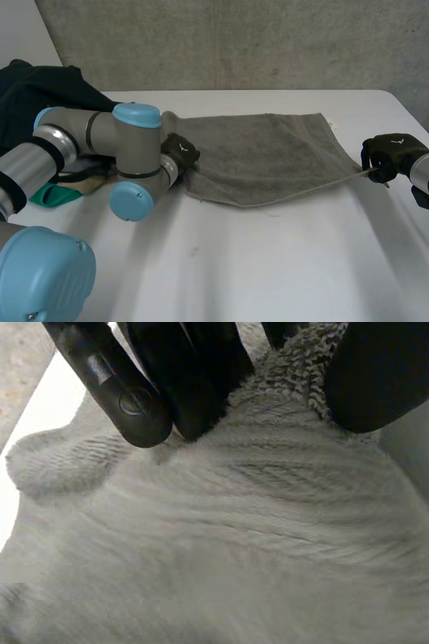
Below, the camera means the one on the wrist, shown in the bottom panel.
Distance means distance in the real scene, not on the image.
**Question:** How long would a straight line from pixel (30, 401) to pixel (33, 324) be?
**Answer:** roughly 9.0 centimetres

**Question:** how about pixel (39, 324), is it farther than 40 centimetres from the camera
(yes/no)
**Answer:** Yes.

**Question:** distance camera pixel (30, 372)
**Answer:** It's about 51.3 centimetres away.

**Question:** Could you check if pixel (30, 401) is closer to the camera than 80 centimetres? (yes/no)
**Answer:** Yes.

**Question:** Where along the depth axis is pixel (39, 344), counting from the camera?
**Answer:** It's roughly 51.1 centimetres from the lens.

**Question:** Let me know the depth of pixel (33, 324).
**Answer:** About 50.3 centimetres.

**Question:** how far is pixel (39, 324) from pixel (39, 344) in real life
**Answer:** 2.3 centimetres or so.

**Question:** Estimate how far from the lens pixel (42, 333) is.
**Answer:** Looks like 51.1 centimetres.

